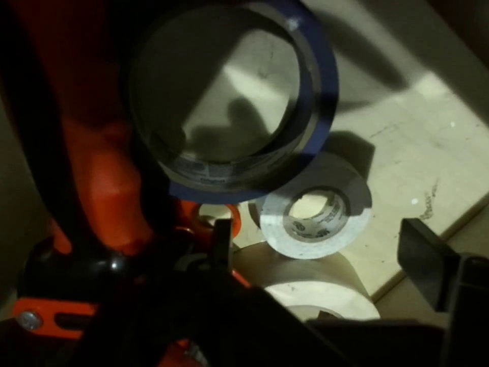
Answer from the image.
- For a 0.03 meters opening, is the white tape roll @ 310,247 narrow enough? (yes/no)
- No
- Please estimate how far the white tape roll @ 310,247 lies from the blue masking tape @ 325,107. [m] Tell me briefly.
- ~0.081 meters
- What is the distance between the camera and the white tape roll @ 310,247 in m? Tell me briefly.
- Around 0.205 meters.
